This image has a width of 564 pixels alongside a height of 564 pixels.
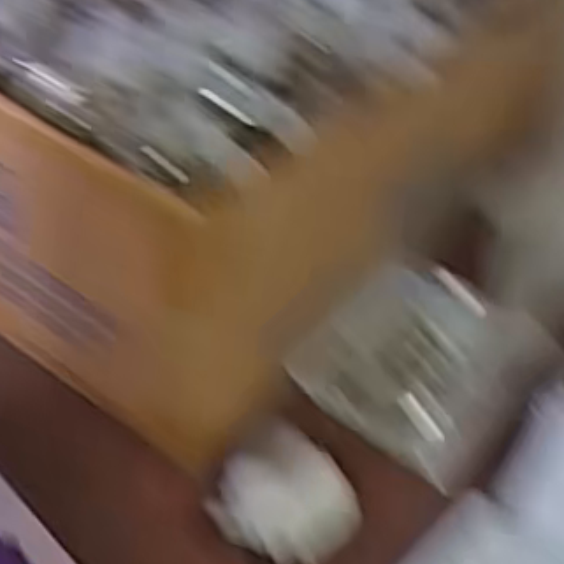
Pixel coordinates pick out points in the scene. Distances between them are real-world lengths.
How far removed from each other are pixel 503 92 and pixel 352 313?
14.8 cm

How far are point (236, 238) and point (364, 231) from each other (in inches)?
6.20

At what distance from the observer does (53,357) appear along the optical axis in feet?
1.695

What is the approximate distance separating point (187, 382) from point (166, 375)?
0.037 feet

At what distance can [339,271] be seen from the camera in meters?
0.525

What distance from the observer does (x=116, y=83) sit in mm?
434

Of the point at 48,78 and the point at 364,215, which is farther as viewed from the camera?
the point at 364,215

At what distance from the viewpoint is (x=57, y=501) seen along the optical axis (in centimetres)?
49.3

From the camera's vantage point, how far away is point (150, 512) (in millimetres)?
484

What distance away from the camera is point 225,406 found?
445 millimetres

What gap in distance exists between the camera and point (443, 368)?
0.569 meters

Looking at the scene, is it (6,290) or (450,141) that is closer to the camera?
(6,290)

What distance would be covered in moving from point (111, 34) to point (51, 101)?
0.161 feet

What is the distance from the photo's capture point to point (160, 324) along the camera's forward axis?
433mm

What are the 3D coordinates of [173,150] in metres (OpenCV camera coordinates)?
(-0.045, -0.054, 0.419)

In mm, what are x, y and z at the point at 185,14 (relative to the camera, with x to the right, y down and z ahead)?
(-42, -116, 446)

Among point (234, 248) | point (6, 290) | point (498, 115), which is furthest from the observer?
point (498, 115)

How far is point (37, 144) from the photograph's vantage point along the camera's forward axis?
16.48 inches

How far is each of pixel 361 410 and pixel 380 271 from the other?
0.079m

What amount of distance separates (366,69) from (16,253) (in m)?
0.189

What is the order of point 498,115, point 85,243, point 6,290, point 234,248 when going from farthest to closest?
point 498,115
point 6,290
point 85,243
point 234,248

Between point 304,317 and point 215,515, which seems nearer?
point 215,515

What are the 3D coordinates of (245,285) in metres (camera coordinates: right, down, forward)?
(-0.014, 0.001, 0.390)
